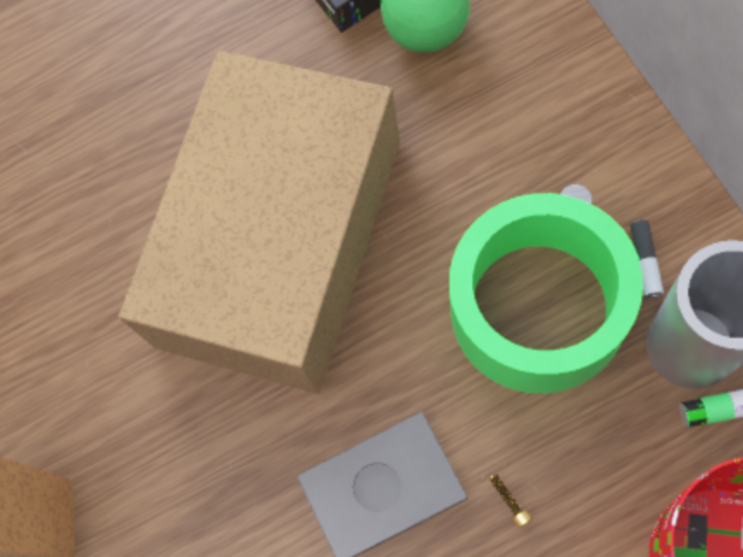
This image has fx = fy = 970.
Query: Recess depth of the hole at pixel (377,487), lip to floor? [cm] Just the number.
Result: 0.4
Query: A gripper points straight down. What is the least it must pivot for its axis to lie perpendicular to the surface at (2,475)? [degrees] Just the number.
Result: 90
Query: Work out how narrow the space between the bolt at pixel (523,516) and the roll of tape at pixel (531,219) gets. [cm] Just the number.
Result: 4.9
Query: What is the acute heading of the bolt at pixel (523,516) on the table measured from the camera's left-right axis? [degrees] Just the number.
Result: 57
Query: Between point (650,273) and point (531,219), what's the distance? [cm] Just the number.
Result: 7.7
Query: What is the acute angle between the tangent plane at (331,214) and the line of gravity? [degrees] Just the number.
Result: 90
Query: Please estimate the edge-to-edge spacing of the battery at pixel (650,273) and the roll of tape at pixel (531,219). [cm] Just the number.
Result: 0.9
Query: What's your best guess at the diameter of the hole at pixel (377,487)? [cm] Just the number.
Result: 2.7
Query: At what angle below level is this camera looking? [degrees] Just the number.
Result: 70
